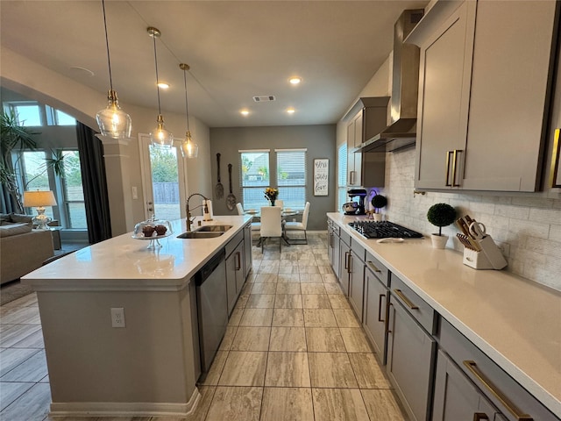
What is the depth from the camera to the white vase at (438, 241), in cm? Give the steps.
Edges: (430, 238), (448, 238)
True size across the line of sight ≈ 13.3 cm
Apparent size = 448 - 430 = 18 px
Focal length ≈ 230 px
Depth = focal length × true size / apparent size = 230 × 13.3 / 18 = 169.9 cm
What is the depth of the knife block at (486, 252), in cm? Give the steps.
Edges: (462, 261), (506, 262)
True size across the line of sight ≈ 25.3 cm
Apparent size = √((506 - 462)² + (262 - 261)²) = 44 px
Depth = focal length × true size / apparent size = 230 × 25.3 / 44 = 132.2 cm
